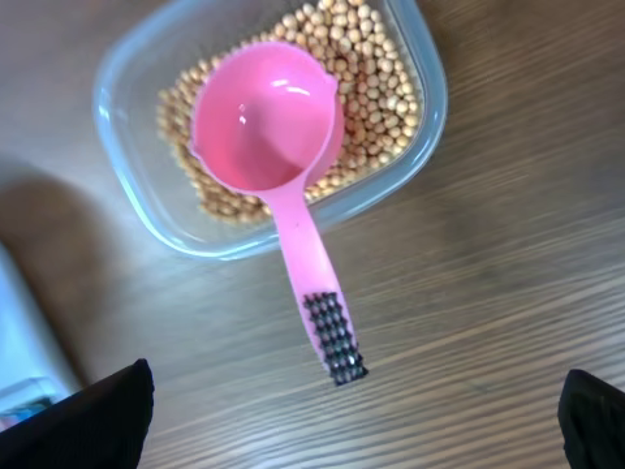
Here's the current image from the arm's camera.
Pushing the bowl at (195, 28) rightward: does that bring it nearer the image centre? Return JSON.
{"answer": "yes"}
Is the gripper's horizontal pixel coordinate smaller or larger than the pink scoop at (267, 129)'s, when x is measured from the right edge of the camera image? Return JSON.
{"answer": "smaller"}
